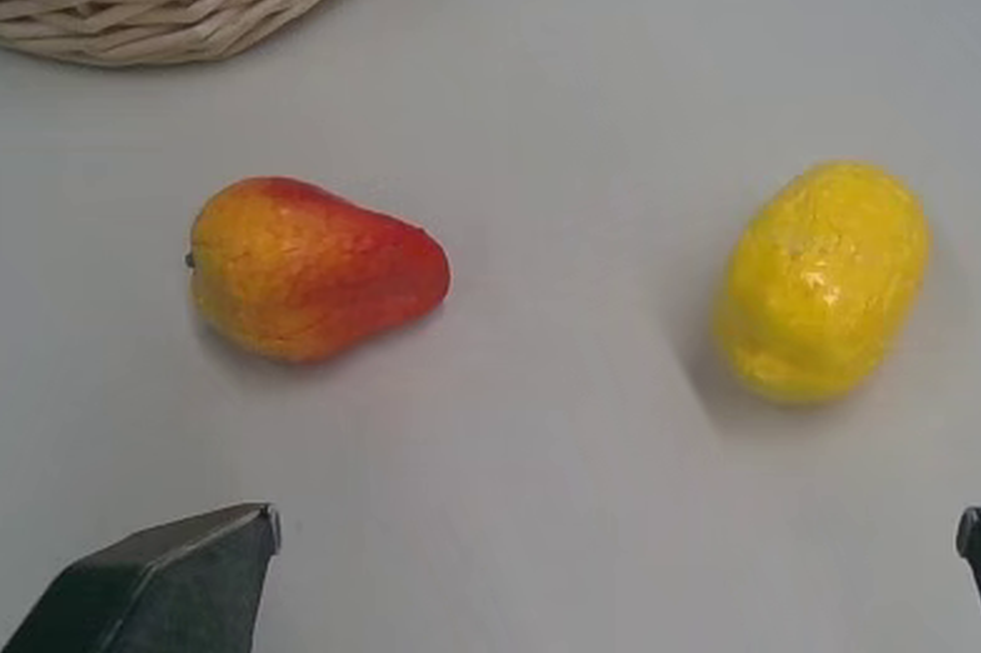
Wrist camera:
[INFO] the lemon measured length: 7.4 cm
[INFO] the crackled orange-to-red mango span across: 6.6 cm
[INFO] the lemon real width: 4.9 cm
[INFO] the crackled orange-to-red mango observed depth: 26.8 cm
